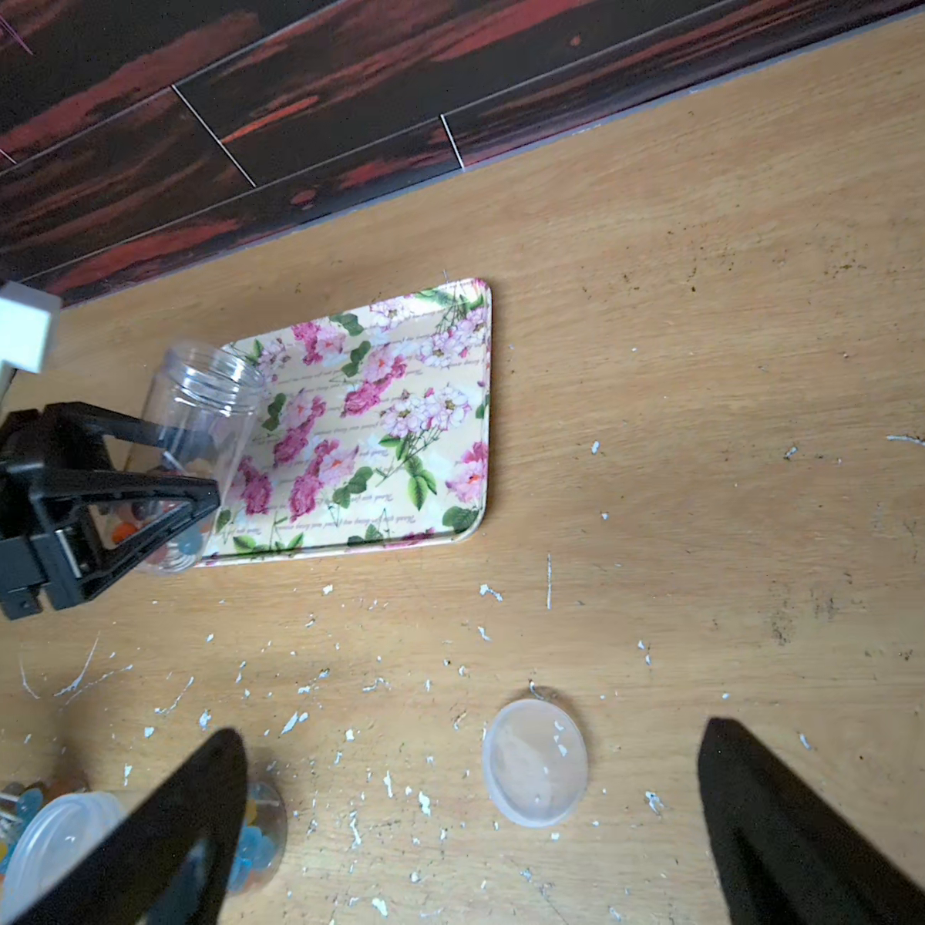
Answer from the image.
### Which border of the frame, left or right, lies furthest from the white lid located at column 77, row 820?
Right

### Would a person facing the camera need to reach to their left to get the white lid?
No

